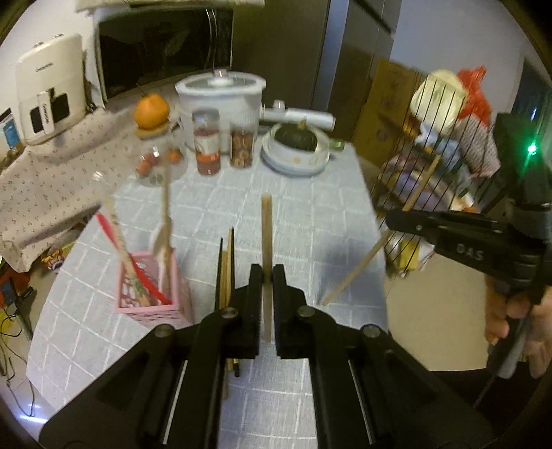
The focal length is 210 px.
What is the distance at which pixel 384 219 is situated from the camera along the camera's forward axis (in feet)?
2.018

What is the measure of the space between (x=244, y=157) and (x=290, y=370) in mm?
431

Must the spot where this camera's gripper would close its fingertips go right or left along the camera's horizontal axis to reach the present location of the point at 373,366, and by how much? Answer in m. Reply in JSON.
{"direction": "right", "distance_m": 0.033}

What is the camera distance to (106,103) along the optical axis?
0.380 metres

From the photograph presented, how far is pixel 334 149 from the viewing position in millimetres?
505

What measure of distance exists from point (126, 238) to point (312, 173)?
1.394 ft

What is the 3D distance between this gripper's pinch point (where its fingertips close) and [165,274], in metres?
0.160

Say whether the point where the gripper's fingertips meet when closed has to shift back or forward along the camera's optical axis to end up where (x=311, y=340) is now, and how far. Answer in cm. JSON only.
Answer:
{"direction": "back", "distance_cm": 6.5}

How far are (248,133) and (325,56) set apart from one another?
1.458ft

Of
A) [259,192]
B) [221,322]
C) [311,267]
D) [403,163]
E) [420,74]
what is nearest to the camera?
[221,322]

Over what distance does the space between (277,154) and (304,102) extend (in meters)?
0.404

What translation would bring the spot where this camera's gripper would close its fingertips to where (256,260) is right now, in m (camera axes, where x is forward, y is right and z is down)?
(0.211, -0.017, 0.034)

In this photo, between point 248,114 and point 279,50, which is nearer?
point 248,114

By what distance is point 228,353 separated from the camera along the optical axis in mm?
66

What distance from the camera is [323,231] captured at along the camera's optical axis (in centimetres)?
39.7

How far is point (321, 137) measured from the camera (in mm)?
492

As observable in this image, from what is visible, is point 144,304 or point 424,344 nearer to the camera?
point 144,304

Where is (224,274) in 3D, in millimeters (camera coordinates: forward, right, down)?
(315, -66, 87)

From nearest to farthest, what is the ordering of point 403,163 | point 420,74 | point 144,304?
point 144,304
point 403,163
point 420,74

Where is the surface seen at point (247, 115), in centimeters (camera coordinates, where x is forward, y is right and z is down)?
(44.7, -4.5, -23.5)

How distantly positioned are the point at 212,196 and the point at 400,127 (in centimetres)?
96.9

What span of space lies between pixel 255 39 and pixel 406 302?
1.149 metres

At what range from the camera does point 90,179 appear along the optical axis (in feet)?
1.544

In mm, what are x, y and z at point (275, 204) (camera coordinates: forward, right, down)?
(430, 18, -28)

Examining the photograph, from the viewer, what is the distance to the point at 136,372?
0.046 meters

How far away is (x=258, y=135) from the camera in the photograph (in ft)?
2.017
